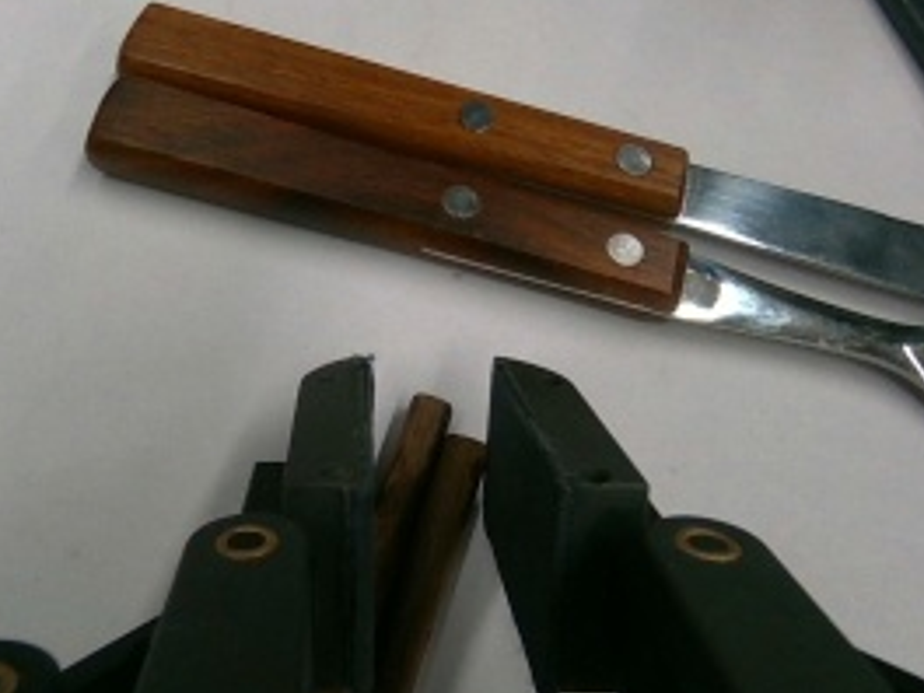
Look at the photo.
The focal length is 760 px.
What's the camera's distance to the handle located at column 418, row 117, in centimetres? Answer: around 12.6 cm
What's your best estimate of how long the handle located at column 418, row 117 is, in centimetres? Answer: around 9.5 cm
